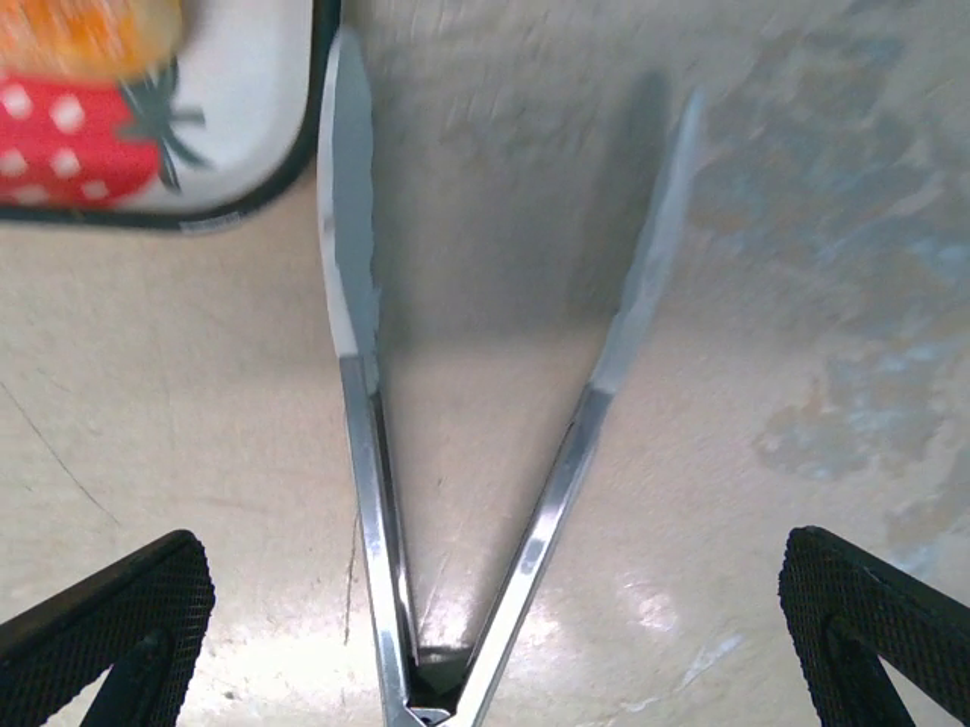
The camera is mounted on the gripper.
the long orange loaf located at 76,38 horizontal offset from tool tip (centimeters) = 11 to the left
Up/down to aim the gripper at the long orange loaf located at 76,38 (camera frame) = up
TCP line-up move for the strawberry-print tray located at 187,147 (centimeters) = 10 to the left, 5 up
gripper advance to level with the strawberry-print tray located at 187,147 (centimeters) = 13
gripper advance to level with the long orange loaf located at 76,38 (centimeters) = 11
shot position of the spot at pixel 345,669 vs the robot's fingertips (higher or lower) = lower
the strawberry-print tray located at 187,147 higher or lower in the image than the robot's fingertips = higher
